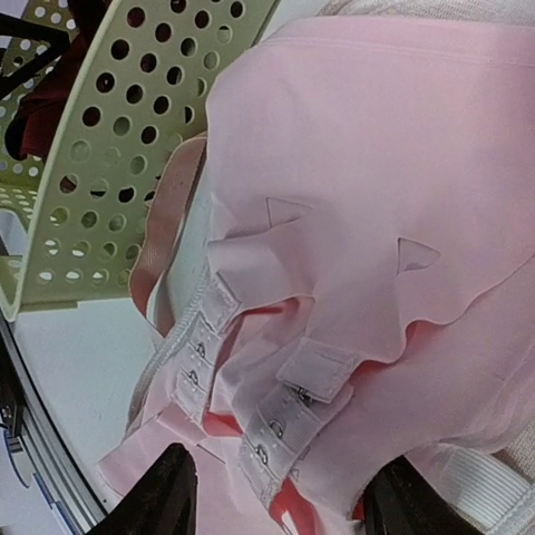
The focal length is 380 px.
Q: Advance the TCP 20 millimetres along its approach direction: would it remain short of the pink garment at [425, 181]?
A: yes
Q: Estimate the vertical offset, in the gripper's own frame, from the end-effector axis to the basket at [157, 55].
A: up: 107 millimetres
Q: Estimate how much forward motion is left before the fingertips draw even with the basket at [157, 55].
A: 105 millimetres
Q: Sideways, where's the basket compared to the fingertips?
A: left: 52 millimetres
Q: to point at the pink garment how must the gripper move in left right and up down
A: right: 45 millimetres, up: 63 millimetres
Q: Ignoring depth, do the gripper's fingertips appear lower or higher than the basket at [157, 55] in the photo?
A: lower
